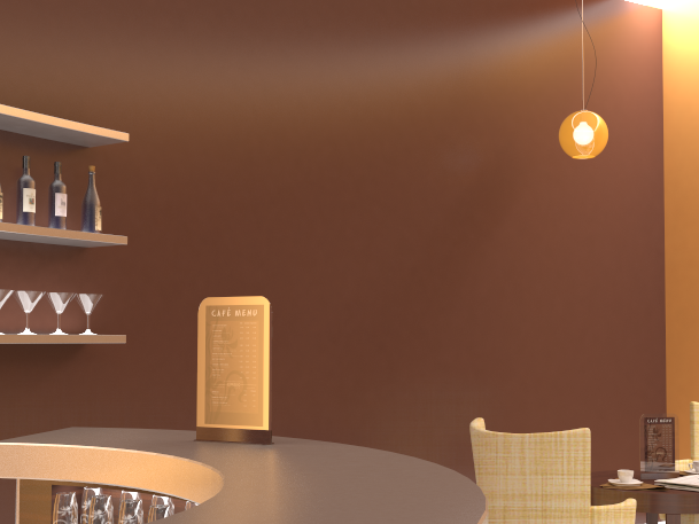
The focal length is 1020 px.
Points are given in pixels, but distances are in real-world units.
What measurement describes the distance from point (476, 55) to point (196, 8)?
204 centimetres

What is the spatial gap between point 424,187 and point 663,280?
7.20 ft

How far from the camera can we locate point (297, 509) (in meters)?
1.75

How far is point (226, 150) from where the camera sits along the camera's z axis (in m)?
5.21

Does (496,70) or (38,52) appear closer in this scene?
(38,52)

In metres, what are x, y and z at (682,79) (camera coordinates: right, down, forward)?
(2.37, -1.30, 7.18)

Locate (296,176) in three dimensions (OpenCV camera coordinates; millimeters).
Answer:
(-283, -464, 5535)

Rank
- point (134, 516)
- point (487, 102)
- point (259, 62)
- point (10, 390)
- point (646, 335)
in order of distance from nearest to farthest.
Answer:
point (134, 516), point (10, 390), point (259, 62), point (487, 102), point (646, 335)

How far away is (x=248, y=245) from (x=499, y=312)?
1908 millimetres

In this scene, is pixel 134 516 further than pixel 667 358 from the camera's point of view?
No

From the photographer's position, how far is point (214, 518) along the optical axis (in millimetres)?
1663

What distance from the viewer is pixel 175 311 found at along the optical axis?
16.2ft

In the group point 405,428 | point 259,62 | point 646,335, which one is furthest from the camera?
point 646,335

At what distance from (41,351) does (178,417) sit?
83 cm

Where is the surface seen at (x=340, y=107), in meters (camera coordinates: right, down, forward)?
(-0.05, -0.87, 5.77)

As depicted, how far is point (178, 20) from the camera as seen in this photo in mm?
5033

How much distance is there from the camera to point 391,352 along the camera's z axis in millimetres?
5909

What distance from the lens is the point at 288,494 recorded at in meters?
1.92

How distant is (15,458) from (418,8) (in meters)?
4.12

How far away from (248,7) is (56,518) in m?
3.29

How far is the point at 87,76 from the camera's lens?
4.61 meters

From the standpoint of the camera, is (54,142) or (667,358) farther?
(667,358)

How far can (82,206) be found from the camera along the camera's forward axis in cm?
441
